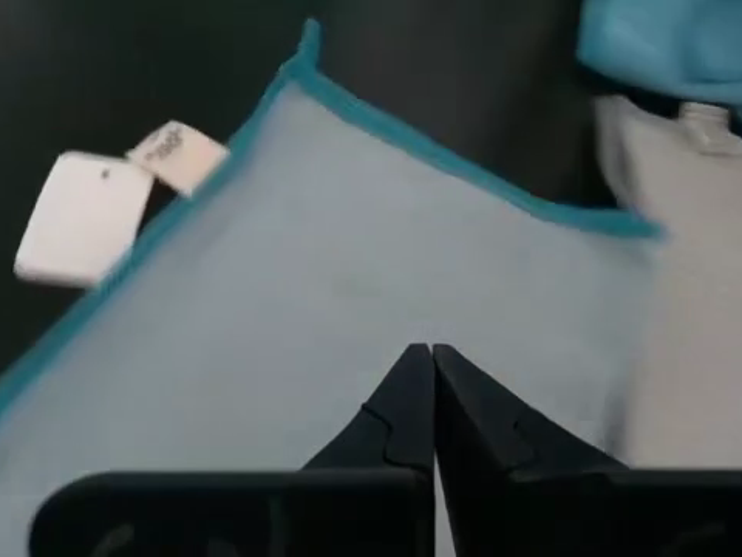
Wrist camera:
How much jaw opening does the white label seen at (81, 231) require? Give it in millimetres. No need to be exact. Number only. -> 37
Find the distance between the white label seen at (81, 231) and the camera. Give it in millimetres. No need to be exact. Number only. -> 175
